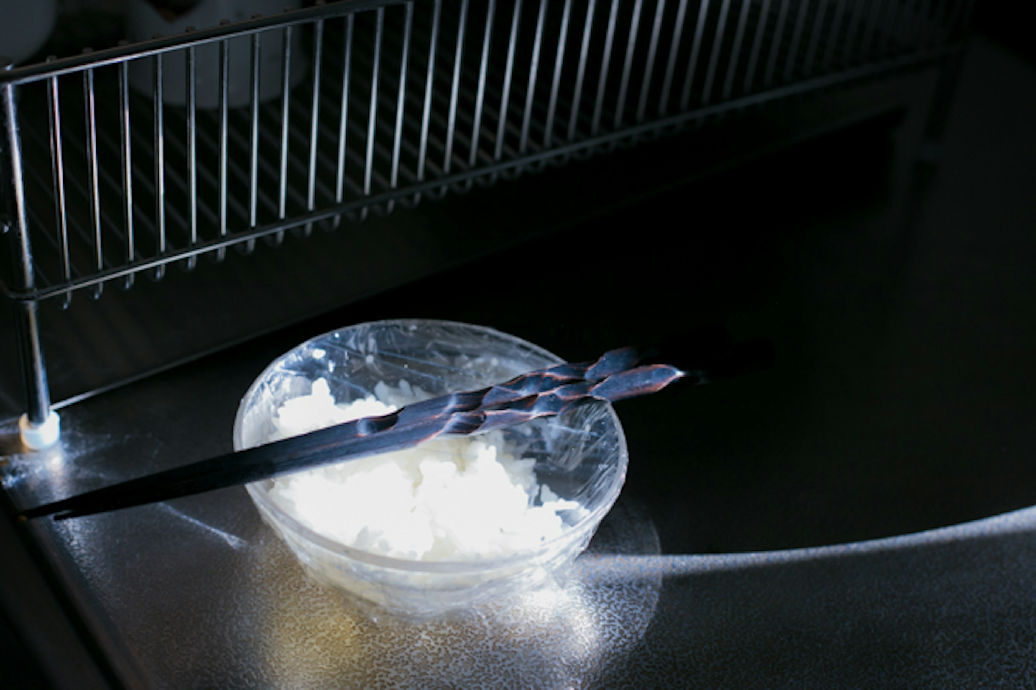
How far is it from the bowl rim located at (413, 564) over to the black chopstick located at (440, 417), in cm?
5.1 cm
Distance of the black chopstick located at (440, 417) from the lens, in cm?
50.1 cm
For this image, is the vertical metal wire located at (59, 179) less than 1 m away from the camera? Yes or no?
Yes
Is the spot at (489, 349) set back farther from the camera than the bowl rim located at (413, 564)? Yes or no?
Yes
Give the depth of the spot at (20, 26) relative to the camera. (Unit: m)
0.607 m
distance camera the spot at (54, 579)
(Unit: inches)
20.1 in
